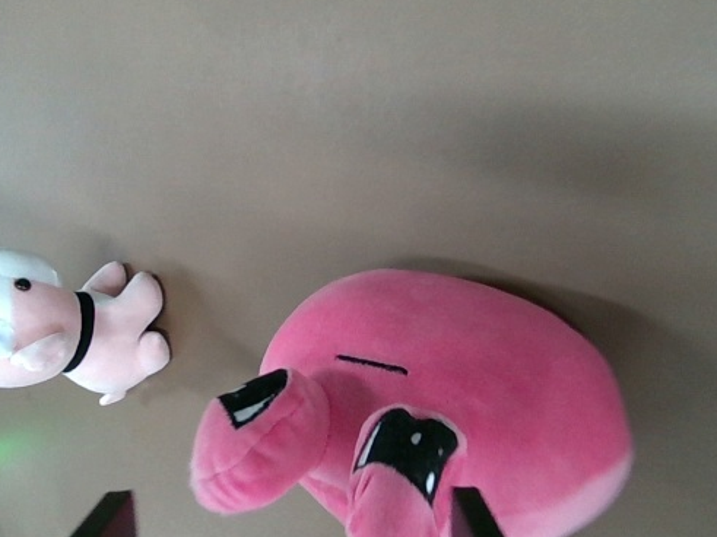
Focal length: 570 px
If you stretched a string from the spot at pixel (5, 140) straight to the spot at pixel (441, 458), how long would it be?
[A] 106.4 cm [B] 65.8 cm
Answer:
B
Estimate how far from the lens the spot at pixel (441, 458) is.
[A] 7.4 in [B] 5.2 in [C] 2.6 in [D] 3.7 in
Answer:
A
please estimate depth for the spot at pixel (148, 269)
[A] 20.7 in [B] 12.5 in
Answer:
A
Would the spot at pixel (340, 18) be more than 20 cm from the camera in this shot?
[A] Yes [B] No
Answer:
A
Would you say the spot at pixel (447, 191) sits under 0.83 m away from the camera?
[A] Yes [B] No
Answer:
A
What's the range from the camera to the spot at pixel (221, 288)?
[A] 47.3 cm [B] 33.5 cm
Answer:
A
